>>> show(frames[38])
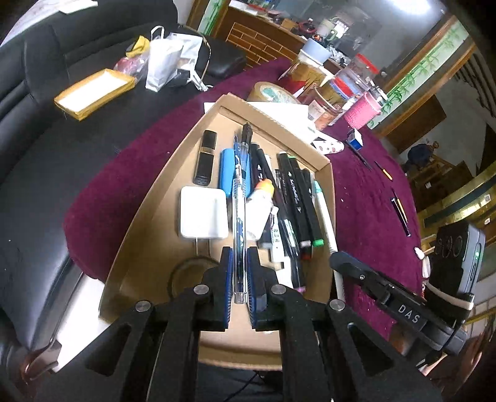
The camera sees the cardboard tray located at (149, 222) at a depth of 0.167 m.
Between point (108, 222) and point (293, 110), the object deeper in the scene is point (293, 110).
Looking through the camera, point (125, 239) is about 0.127 m away.
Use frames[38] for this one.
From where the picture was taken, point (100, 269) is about 0.141 m away.
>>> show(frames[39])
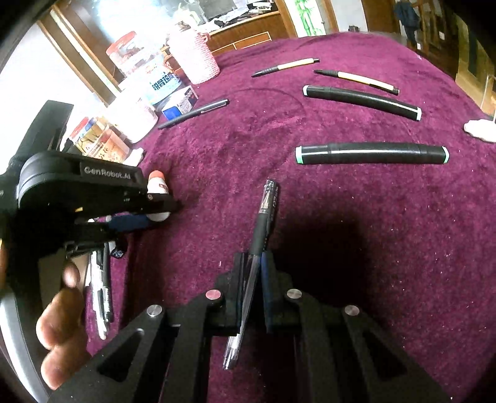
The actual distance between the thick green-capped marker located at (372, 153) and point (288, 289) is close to 0.118 m.
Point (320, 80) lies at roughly 0.213 m from the camera.
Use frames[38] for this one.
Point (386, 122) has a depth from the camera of 1.044 m.
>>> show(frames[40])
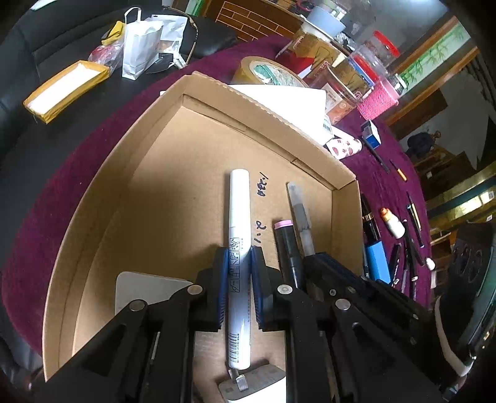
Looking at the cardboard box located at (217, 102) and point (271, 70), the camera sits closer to the cardboard box located at (217, 102).
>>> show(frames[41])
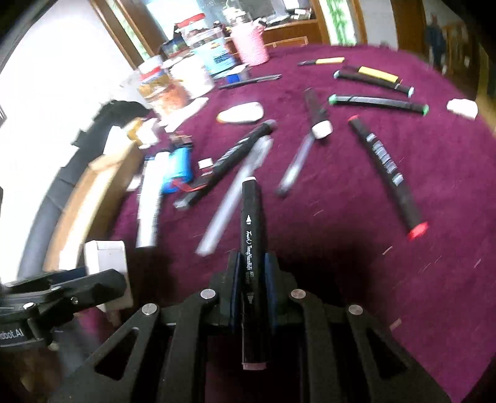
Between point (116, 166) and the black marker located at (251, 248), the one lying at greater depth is point (116, 166).
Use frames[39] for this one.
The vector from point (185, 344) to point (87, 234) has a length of 0.141 m.
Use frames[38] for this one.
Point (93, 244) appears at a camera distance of 0.147 m.
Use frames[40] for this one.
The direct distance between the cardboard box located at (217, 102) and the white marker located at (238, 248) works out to 0.122 m.
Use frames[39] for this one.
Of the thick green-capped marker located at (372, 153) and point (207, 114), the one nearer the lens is the thick green-capped marker located at (372, 153).
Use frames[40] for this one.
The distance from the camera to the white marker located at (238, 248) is 0.120 m.
